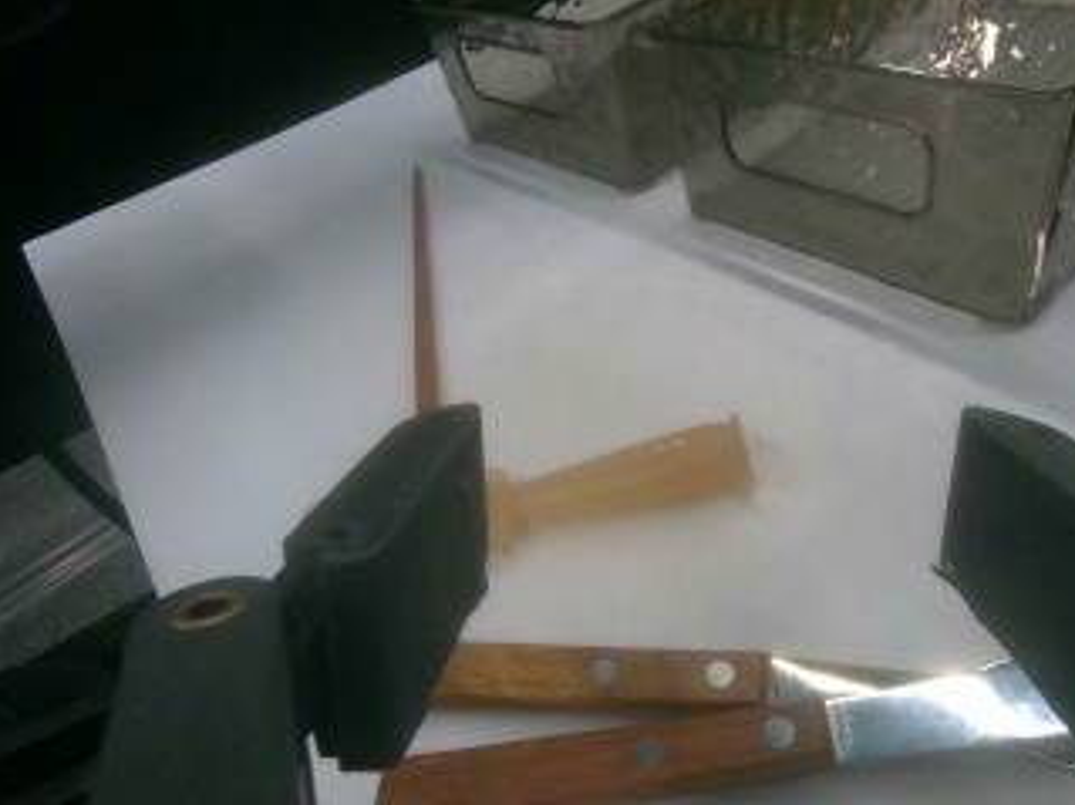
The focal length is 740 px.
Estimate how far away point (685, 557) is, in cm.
19.6
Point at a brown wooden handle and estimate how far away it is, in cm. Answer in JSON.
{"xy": [537, 678], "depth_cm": 16.6}
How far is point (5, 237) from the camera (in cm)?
104.5
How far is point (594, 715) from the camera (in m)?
0.166
